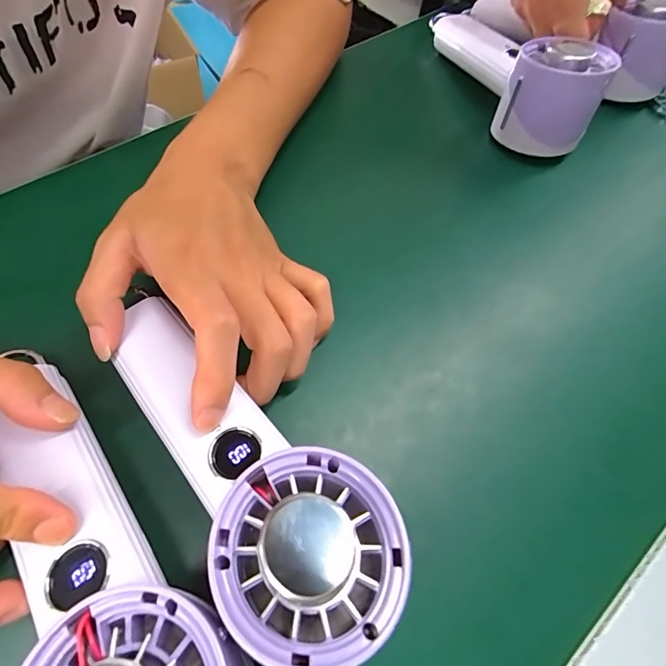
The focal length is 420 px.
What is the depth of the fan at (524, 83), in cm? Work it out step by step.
Endpoints: (434, 25), (620, 66)
True size ≈ 15.4 cm
Apparent size = √((620 - 434)² + (66 - 25)²) = 190 px
Depth = focal length × true size / apparent size = 420 × 15.4 / 190 = 34.0 cm
